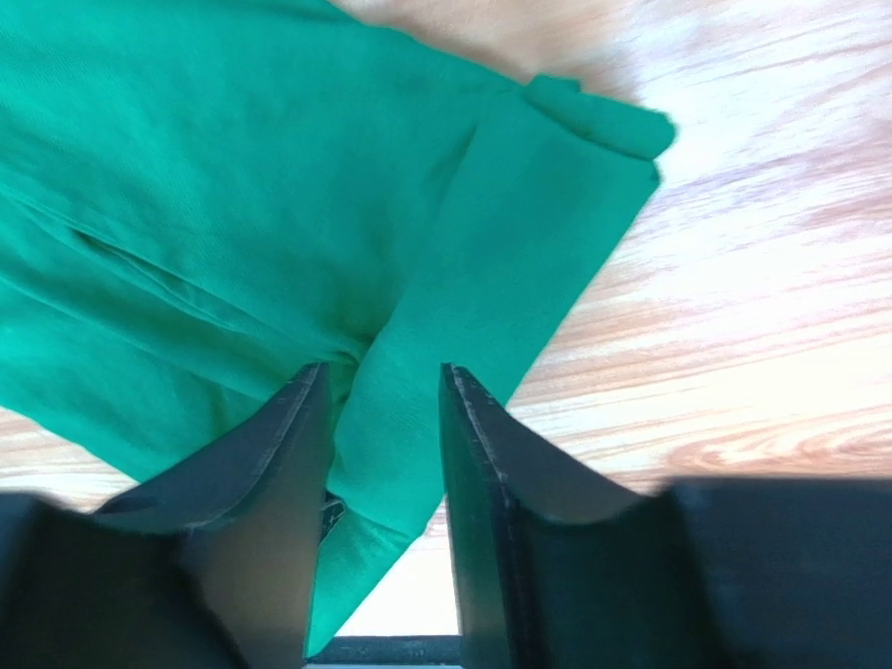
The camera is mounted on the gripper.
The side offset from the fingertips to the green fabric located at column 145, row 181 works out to 0.082m left.
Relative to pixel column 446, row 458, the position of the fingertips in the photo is higher.
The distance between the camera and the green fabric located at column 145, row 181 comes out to 0.221m.
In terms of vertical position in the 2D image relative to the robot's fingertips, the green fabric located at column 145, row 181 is further up.
